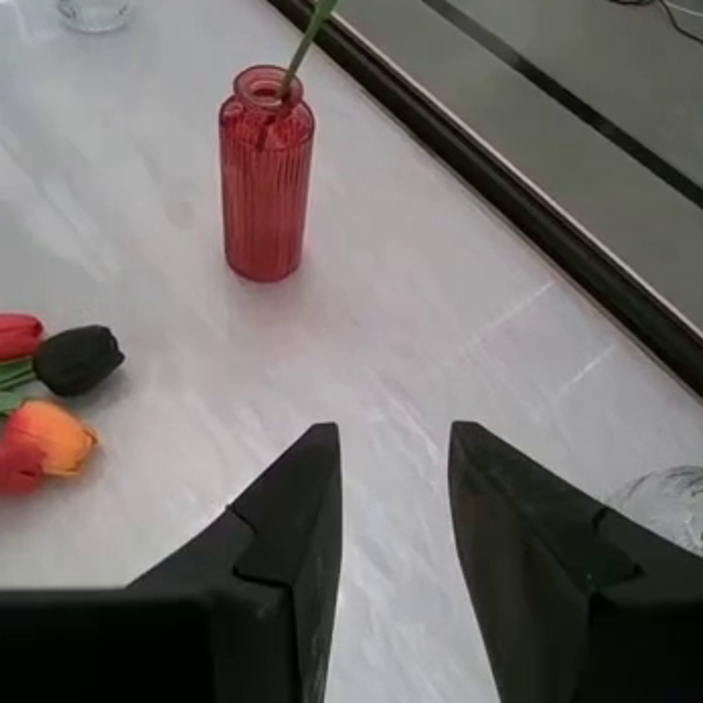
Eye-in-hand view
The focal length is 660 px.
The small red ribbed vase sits 356 mm from the camera.
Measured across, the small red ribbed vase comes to 49 mm.
